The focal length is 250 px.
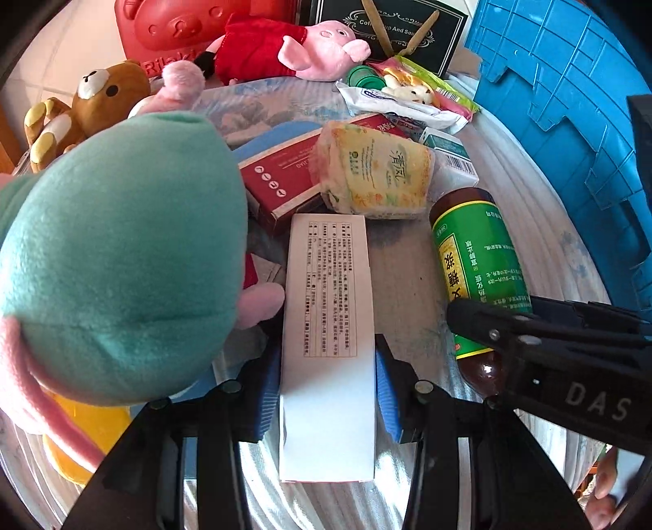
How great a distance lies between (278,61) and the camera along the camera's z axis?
21.7 cm

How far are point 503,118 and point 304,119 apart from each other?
0.32 metres

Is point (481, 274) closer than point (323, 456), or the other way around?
point (323, 456)

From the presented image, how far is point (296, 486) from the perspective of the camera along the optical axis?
0.319 feet

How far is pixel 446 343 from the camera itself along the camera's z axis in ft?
0.46

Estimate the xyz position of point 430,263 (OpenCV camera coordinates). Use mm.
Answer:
(73, -9, 163)

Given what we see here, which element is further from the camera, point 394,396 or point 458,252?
point 458,252

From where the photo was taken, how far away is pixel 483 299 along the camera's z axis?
111 mm

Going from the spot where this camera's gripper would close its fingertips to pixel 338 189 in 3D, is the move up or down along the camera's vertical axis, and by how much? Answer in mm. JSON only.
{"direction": "up", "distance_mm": 82}

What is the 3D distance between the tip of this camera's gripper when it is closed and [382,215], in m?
0.08

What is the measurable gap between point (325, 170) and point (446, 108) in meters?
0.27

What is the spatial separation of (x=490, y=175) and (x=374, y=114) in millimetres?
152

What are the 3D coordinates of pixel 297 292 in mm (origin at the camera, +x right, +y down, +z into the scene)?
(-13, 8, 123)

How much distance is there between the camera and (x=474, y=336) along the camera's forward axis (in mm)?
95

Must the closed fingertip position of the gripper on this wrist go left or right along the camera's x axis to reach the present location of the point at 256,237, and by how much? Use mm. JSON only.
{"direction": "left", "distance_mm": 42}

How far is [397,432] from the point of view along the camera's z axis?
0.07 m

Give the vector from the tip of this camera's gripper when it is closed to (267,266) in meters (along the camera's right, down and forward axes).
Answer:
(-0.032, -0.040, 0.010)

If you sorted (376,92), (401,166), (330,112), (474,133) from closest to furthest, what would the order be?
(401,166), (376,92), (330,112), (474,133)

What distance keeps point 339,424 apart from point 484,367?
7.2 centimetres

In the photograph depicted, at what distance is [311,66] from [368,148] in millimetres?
205

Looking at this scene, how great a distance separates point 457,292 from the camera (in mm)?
128

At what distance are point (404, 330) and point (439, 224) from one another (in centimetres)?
7.0

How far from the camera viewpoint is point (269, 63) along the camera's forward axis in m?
0.22

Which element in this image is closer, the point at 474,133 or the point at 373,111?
the point at 373,111

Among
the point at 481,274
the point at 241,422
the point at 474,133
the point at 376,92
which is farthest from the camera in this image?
the point at 474,133

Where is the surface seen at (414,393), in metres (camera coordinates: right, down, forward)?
(0.032, 0.041, 0.077)

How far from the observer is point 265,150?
143 millimetres
